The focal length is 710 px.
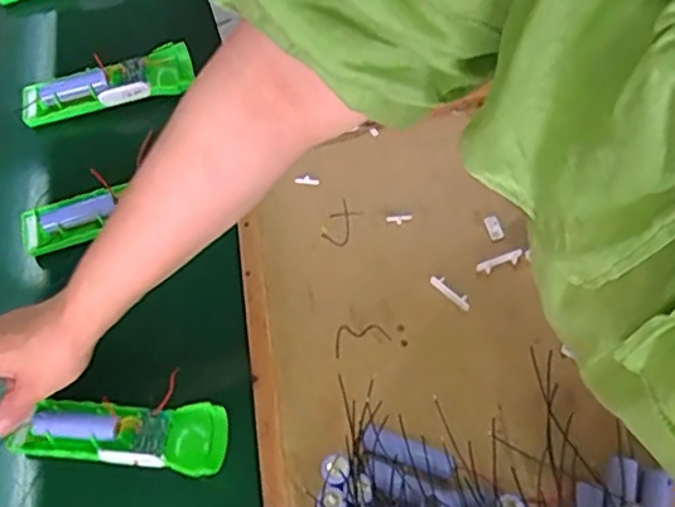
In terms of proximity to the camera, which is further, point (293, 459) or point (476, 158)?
point (293, 459)

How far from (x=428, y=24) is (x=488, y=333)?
0.983 ft

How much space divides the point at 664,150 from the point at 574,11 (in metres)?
0.061

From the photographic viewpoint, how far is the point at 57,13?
75.2 cm

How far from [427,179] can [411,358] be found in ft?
0.559

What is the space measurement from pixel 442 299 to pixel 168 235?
23.0 centimetres

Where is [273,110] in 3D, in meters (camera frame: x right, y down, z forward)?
(-0.037, -0.082, 0.408)

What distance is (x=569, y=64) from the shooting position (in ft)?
0.922

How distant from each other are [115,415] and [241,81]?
267 mm

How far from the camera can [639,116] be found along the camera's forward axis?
247 millimetres

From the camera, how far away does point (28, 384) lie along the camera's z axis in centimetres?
47.8

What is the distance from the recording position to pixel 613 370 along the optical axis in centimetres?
35.1

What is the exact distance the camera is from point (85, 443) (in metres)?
0.503

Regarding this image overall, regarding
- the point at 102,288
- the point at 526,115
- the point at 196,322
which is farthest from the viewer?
the point at 196,322

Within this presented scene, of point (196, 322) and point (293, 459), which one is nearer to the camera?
point (293, 459)

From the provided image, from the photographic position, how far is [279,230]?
585 millimetres

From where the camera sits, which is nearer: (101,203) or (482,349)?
(482,349)

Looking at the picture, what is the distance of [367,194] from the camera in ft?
2.022

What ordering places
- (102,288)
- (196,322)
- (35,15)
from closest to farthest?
(102,288)
(196,322)
(35,15)

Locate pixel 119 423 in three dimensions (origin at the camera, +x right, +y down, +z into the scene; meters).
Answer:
(-0.159, 0.124, 0.505)

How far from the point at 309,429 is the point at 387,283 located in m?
0.135

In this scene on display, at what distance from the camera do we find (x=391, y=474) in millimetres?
464

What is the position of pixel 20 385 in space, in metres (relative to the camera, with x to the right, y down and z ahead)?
(-0.221, 0.092, 0.478)
